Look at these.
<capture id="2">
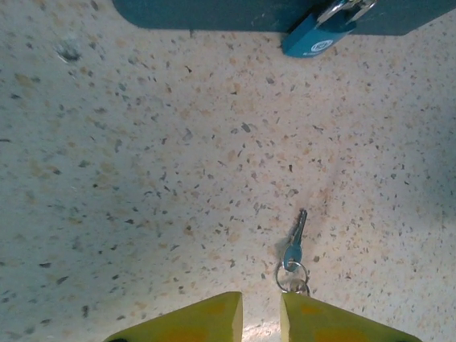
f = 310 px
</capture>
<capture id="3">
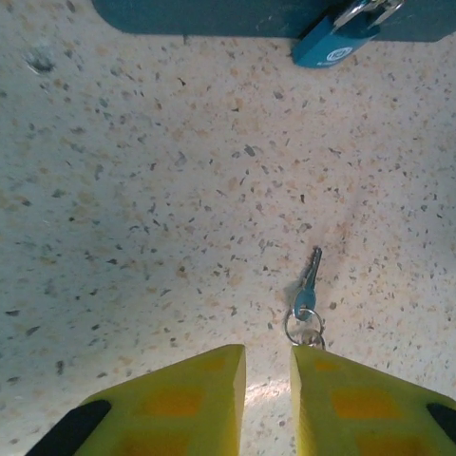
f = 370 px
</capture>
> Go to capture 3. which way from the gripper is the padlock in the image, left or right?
Right.
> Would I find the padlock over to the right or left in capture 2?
Right.
